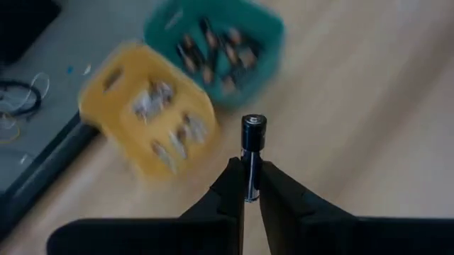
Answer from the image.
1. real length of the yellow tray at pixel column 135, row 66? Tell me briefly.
Roughly 6.3 in at its longest.
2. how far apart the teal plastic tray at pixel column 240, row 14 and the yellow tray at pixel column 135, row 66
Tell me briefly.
About 5.6 in, straight-line.
